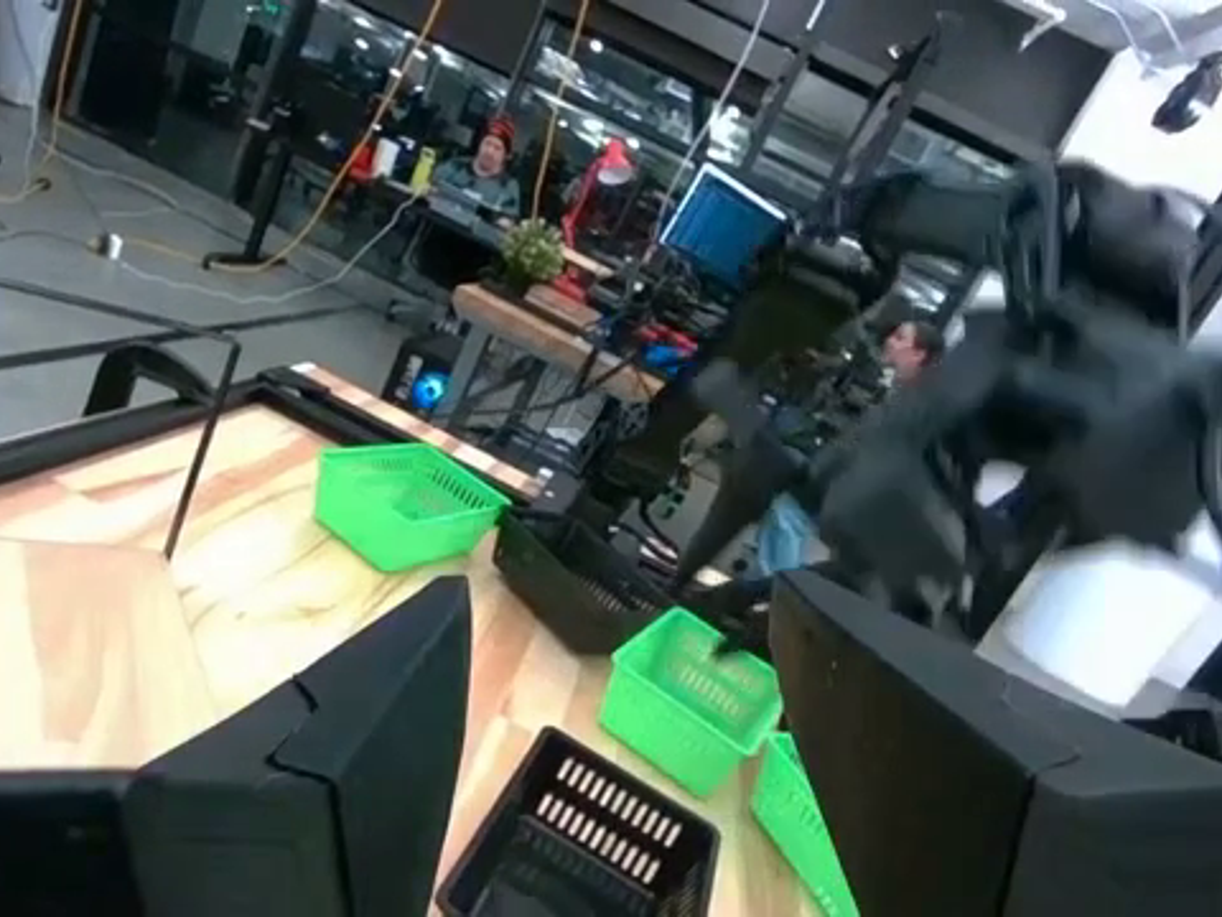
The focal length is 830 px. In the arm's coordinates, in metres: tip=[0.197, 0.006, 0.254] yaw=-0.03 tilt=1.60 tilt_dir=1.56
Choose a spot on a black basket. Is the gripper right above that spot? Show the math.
Black basket: pixel (589, 849)
Spot straight below the gripper: below the picture
Gap right in the picture ≈ 0.148 m
Gap up in the picture ≈ 0.282 m
Picture right, in the arm's axes = (cos(yaw), sin(yaw)) = (cos(-0.03), sin(-0.03)) = (1.000, -0.030)
Picture up, in the arm's axes = (-sin(yaw), cos(yaw)) = (0.030, 1.000)
Move = gap right × picture right + gap up × picture up = 0.148 × (1.000, -0.030) + 0.282 × (0.030, 1.000) = (0.156, 0.278) m
New position = tip + move = (0.197, 0.006) + (0.156, 0.278) = (0.353, 0.284) m
Distance to move = √(0.156² + 0.278²) = 0.319 m
Lined up (within 0.02 m)? 0.319 ≥ 0.02, so no
